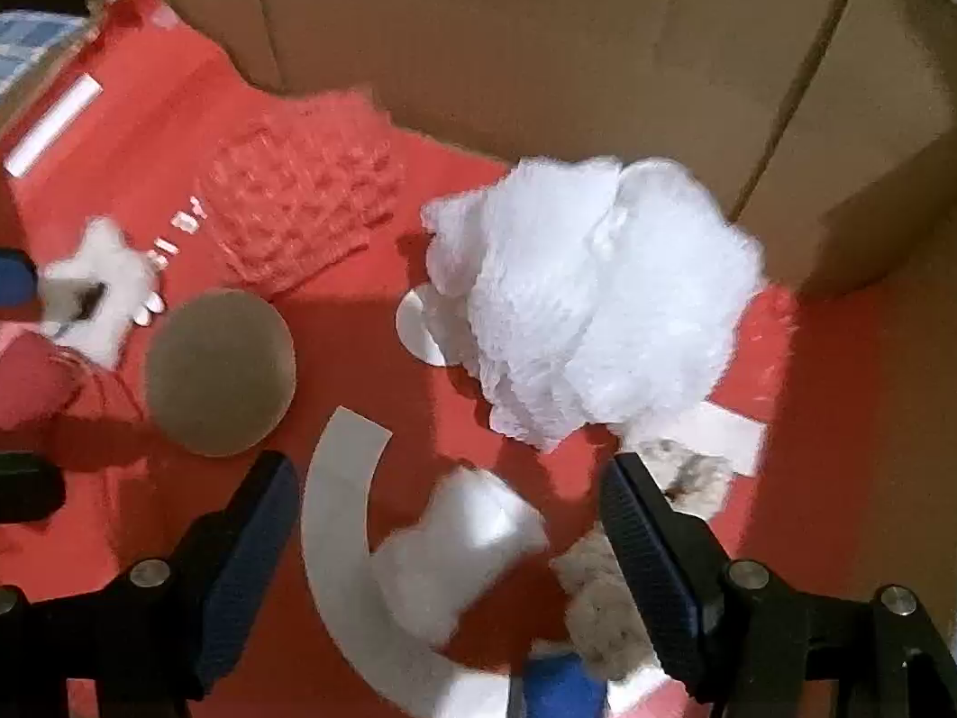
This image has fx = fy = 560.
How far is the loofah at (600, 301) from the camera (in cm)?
14.3
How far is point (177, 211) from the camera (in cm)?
21.9
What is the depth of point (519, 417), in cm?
15.7
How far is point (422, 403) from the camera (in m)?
0.177
